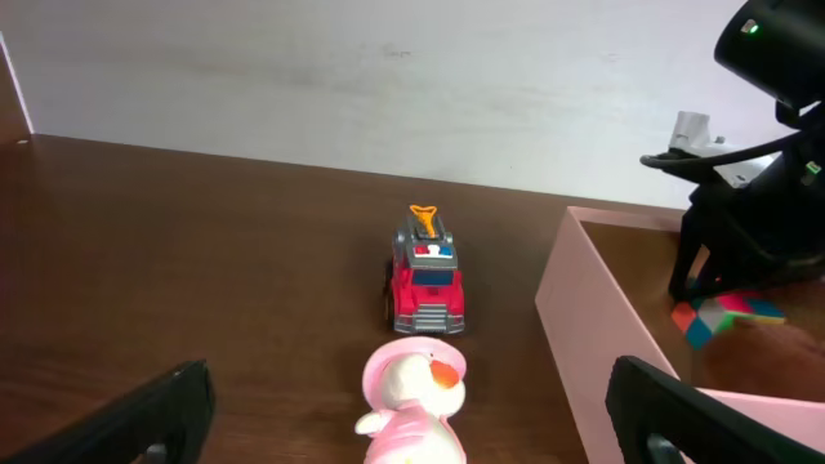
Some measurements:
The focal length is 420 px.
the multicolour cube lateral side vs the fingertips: right
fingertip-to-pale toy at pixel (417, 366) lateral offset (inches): right 0.1
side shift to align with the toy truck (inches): right 0.3
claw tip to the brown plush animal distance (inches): 13.1
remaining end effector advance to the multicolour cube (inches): 8.0
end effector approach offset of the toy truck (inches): 7.8
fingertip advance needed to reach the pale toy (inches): 4.7
